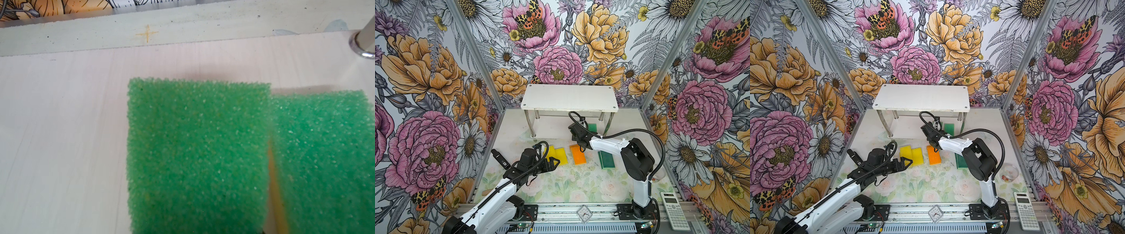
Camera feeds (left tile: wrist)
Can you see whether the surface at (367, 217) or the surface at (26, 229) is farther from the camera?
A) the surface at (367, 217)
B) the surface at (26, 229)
B) the surface at (26, 229)
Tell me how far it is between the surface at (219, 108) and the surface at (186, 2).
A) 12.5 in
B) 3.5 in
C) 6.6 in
A) 12.5 in
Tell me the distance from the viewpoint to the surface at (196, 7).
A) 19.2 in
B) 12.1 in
B) 12.1 in
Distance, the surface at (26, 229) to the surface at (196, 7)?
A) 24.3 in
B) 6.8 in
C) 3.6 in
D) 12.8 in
D) 12.8 in
